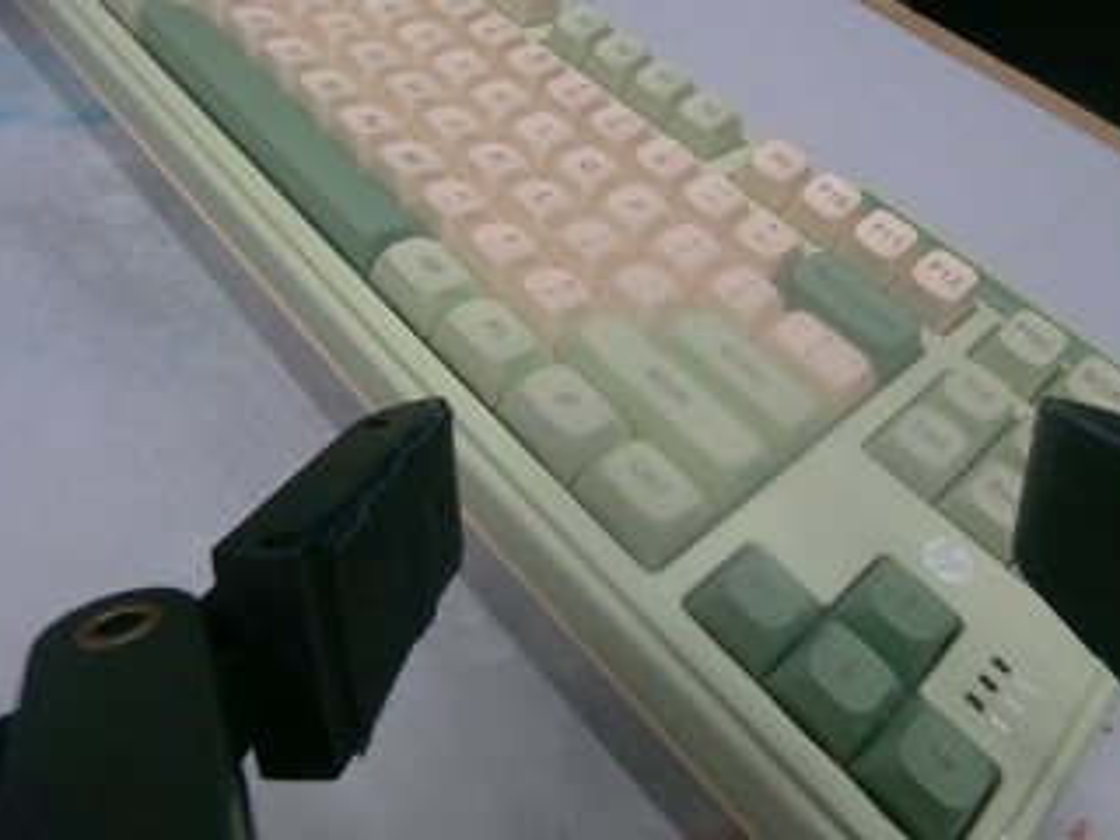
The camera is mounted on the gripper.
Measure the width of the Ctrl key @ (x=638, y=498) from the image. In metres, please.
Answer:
0.022 metres
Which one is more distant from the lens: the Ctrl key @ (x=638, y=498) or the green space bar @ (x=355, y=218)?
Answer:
The green space bar
